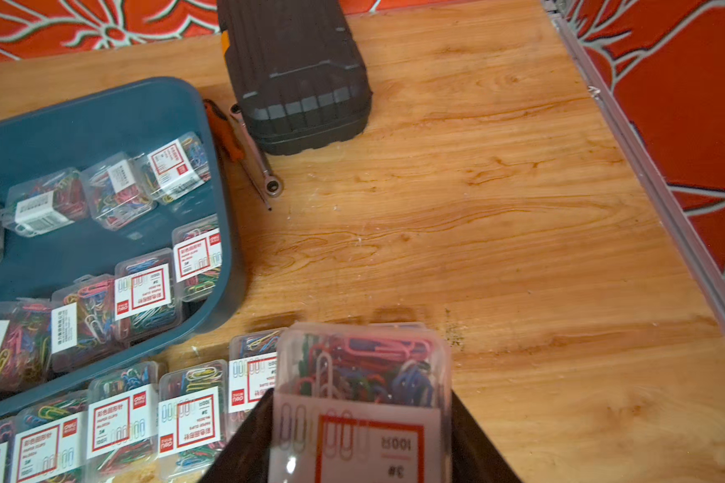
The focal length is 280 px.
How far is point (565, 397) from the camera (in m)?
0.233
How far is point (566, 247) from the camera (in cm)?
27.9
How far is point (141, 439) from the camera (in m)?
0.212
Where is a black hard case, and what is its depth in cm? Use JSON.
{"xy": [294, 59], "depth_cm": 29.0}
